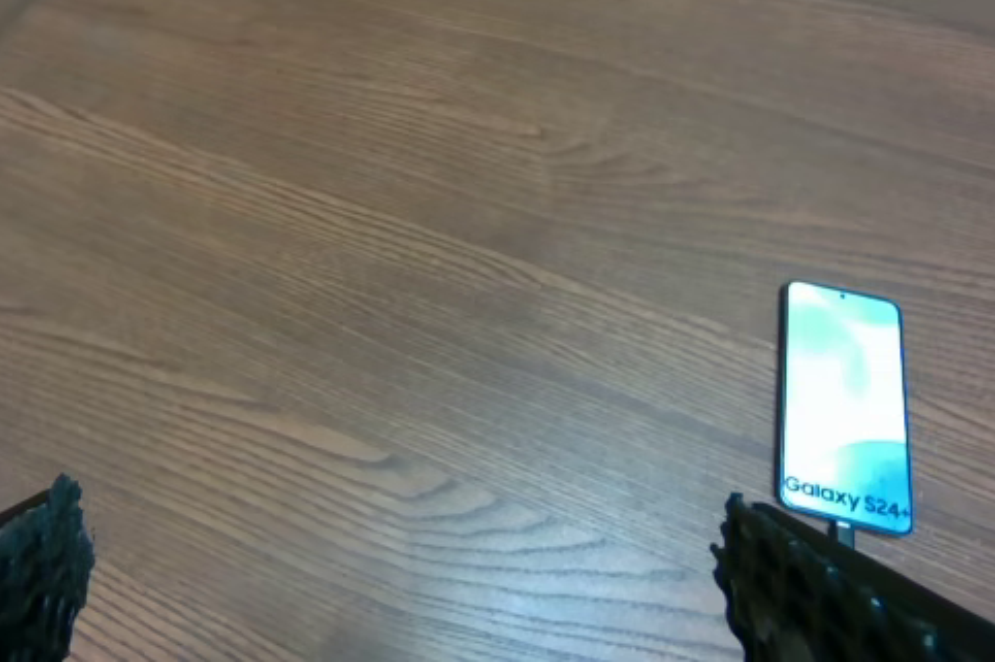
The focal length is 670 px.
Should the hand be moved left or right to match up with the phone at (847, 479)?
Right
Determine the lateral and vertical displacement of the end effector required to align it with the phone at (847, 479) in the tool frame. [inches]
10.3 in to the right / 8.1 in down
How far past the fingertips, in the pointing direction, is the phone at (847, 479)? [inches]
9.4 in
